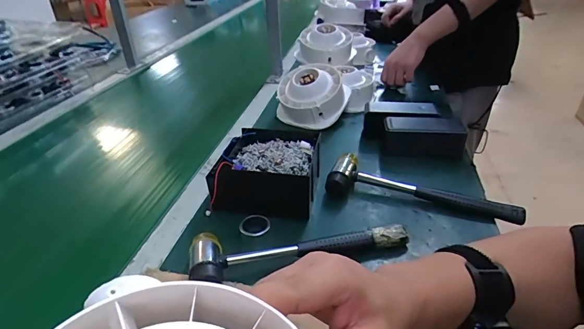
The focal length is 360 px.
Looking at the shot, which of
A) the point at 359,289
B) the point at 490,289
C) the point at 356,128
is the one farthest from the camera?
the point at 356,128

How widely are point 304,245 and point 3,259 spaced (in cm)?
77.7

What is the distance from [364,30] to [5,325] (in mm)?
1254

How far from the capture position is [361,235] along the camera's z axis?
0.43 meters

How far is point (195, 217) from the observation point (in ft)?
1.60

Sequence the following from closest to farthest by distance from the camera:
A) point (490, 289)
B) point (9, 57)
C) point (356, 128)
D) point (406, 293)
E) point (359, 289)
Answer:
1. point (359, 289)
2. point (406, 293)
3. point (490, 289)
4. point (356, 128)
5. point (9, 57)

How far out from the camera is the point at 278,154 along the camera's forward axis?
503 millimetres

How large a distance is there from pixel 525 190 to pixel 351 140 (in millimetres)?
1348

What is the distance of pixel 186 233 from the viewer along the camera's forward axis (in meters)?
0.47

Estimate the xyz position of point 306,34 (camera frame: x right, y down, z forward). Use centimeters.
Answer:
(3.7, -33.0, 92.5)

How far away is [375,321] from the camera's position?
228 millimetres

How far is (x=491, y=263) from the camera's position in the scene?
1.003 ft

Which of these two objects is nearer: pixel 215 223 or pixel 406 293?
pixel 406 293

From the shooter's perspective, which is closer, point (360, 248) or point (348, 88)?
point (360, 248)

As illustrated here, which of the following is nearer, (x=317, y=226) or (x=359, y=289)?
(x=359, y=289)

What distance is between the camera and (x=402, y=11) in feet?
3.93

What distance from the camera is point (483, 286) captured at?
11.74 inches

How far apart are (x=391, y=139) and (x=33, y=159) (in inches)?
32.60

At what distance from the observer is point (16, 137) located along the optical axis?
0.71 meters

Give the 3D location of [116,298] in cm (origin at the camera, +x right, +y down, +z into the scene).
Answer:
(-7.3, 5.6, 15.1)

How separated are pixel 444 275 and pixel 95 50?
49.39 inches

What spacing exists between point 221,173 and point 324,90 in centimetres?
31.5

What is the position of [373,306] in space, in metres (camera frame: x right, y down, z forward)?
(0.052, 0.090, 0.232)
